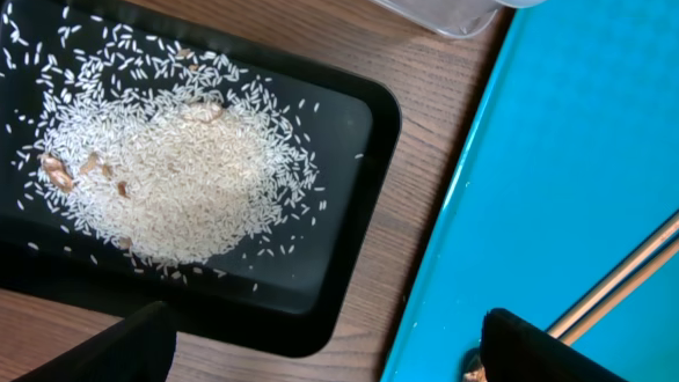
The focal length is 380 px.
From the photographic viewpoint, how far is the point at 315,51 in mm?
249

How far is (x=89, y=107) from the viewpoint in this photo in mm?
241

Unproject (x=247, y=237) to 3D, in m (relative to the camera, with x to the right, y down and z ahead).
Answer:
(-0.066, 0.033, 0.267)

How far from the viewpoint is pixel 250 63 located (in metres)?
0.243

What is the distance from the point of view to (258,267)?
0.895 ft

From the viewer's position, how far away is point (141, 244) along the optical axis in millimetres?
261

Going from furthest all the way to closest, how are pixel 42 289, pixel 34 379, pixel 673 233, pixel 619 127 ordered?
pixel 673 233
pixel 619 127
pixel 42 289
pixel 34 379

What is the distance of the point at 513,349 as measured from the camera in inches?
3.19

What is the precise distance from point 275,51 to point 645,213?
29.6 centimetres

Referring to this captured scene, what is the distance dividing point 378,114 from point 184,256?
0.553ft

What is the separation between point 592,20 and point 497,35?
0.065m

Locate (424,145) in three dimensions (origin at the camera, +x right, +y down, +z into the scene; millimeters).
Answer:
(60, -32, 267)

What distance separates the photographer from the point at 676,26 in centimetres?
26.1

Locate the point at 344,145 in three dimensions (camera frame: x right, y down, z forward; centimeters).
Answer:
(0.3, -3.1, 26.0)

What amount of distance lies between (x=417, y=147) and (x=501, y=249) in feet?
0.333

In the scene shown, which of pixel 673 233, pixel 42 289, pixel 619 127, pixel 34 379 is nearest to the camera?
pixel 34 379

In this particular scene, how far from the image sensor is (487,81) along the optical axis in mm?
251

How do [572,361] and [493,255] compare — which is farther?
[493,255]

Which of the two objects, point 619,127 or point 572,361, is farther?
point 619,127

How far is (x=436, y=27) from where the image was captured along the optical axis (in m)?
0.239

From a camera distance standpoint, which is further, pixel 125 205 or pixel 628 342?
pixel 628 342

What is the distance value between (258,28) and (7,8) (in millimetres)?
155

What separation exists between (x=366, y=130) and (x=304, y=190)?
60 mm
